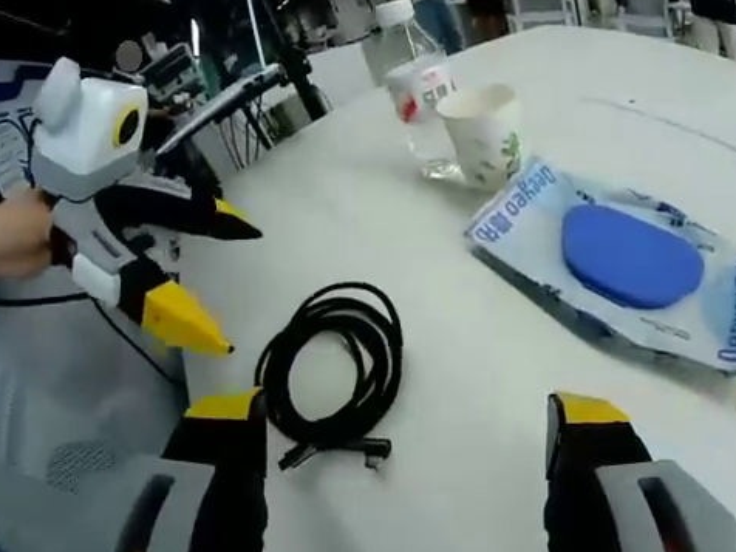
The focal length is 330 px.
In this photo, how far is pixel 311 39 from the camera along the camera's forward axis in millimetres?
4466

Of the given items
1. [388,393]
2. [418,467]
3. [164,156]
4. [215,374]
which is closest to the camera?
[418,467]

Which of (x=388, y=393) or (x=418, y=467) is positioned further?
(x=388, y=393)

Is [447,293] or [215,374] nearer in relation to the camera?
[447,293]

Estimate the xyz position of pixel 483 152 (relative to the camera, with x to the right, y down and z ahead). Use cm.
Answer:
(8.8, -9.5, 22.7)

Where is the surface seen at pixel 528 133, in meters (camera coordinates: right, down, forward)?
(0.175, -0.157, 0.305)

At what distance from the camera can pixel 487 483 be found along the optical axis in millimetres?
128

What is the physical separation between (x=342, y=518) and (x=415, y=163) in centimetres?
33.5

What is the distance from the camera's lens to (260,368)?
21.9cm

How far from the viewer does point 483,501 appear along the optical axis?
0.122 m

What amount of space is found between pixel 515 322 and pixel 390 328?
7.7cm

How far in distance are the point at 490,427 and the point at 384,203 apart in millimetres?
229

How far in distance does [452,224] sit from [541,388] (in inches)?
5.94

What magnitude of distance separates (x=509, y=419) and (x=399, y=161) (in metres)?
0.300

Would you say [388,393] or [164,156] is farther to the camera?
[164,156]

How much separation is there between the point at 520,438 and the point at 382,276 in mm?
153

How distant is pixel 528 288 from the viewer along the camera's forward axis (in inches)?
7.47

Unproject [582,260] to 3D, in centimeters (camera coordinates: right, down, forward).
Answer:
(13.2, -0.8, 17.1)

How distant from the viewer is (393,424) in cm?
16.9

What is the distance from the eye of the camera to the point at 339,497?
150mm

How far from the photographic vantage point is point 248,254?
1.161ft

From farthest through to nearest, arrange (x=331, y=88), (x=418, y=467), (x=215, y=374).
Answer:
(x=331, y=88) → (x=215, y=374) → (x=418, y=467)

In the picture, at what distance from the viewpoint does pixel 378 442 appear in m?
0.153
